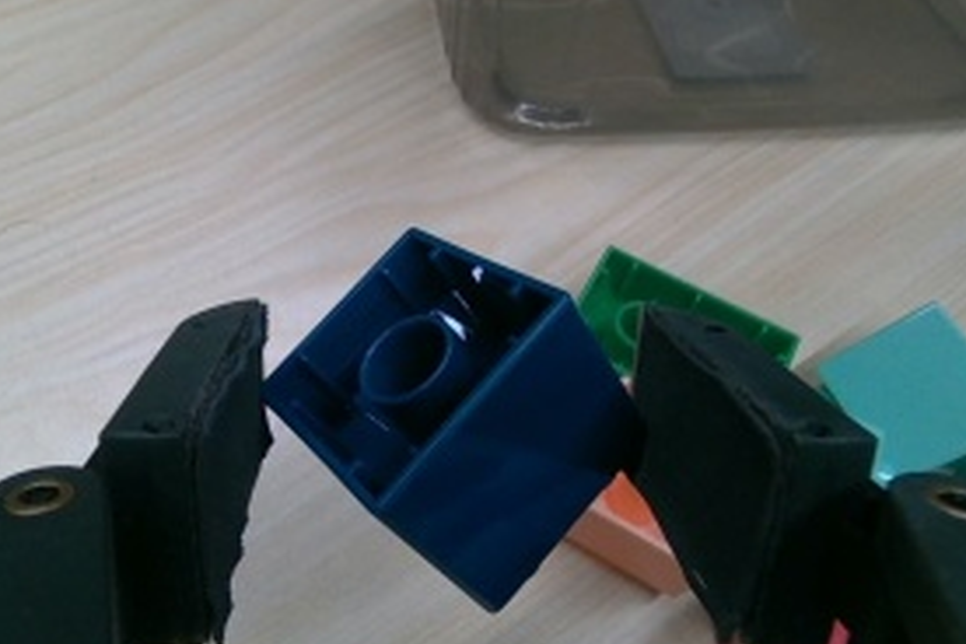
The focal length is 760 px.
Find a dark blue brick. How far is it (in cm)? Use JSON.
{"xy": [456, 414], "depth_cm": 8.5}
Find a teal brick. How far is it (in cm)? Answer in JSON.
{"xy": [932, 386], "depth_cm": 16.7}
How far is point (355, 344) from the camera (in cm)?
10.9
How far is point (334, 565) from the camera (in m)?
0.166
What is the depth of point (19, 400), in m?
0.183
